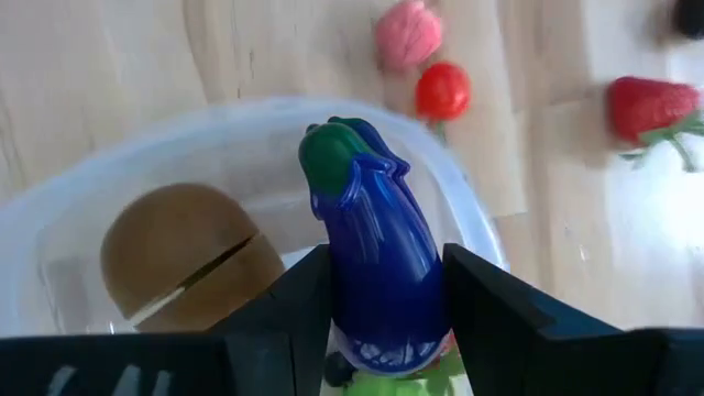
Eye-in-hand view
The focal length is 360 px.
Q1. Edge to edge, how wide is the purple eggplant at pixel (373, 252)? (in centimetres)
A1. 2.6 centimetres

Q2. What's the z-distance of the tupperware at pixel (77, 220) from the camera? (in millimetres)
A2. 150 millimetres

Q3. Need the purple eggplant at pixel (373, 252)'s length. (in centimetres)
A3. 7.1 centimetres

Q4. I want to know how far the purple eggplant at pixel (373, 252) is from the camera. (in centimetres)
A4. 8.8 centimetres

